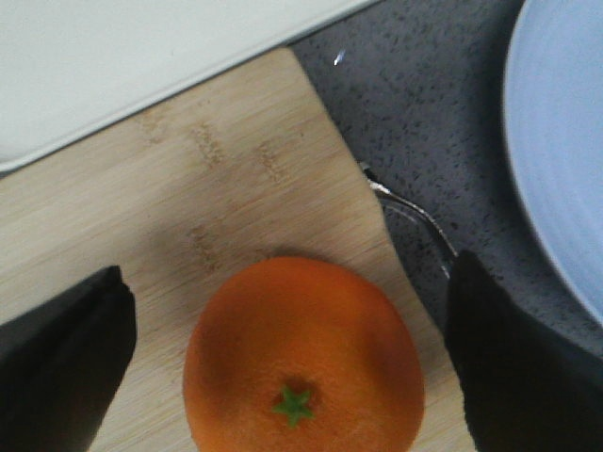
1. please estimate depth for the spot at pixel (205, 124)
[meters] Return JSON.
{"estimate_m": 0.185}
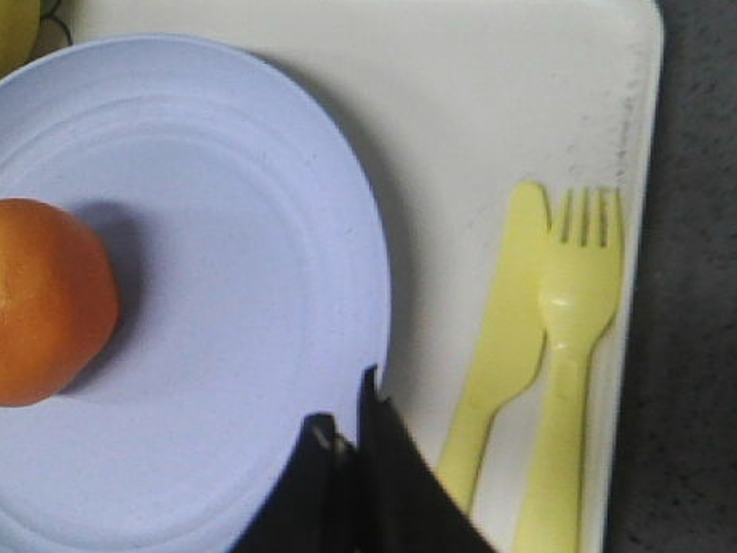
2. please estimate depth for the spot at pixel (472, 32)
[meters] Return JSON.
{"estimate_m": 0.298}
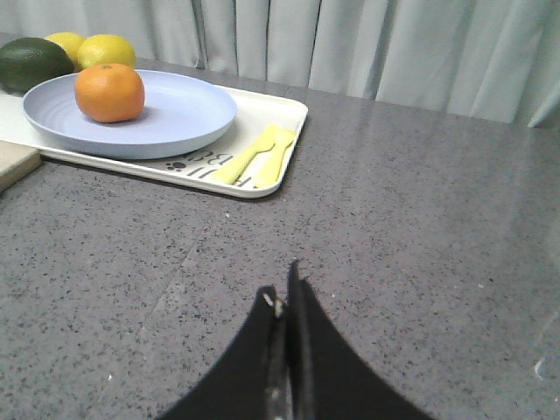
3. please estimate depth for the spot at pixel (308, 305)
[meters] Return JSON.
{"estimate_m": 0.098}
